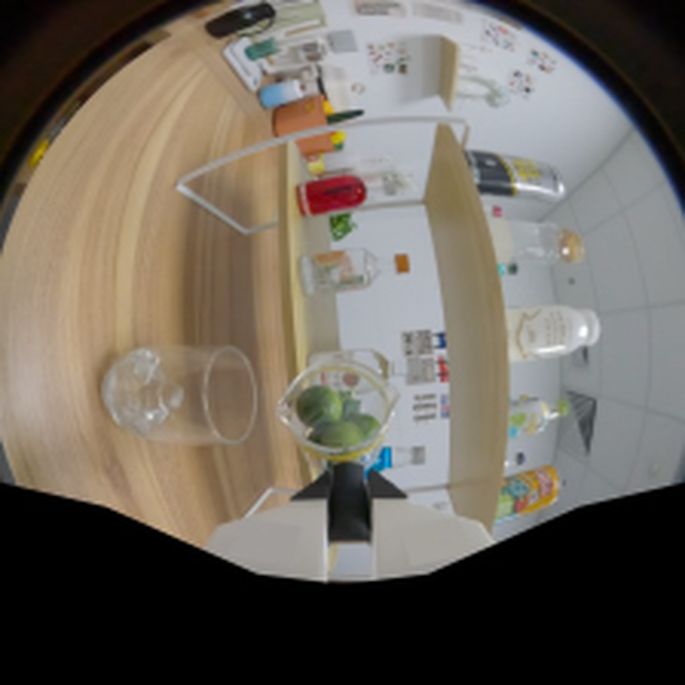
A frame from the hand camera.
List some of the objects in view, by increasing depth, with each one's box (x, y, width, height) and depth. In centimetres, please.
- clear glass cup: [101, 346, 156, 100]; 13.0 cm
- white bottle: [505, 306, 94, 58]; 18.8 cm
- clear glass bottle: [489, 217, 95, 49]; 19.5 cm
- clear glass bottle: [508, 394, 61, 43]; 19.9 cm
- clear glass bottle: [300, 248, 110, 49]; 22.3 cm
- red bottle: [297, 174, 70, 43]; 23.0 cm
- wooden shelf: [281, 125, 227, 404]; 23.5 cm

